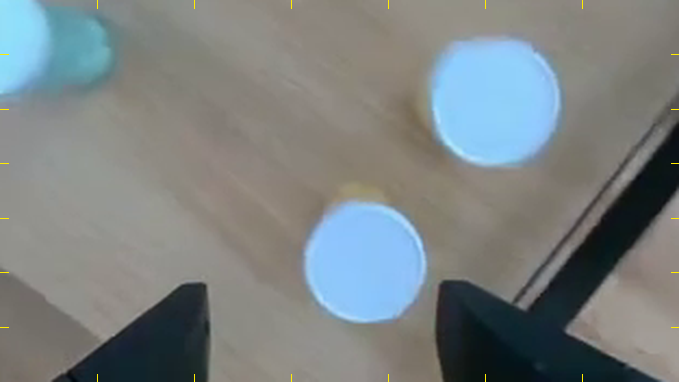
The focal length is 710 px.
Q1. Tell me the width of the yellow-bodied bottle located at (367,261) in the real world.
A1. Around 2.6 cm.

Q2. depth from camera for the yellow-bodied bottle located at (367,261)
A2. Around 15.2 cm.

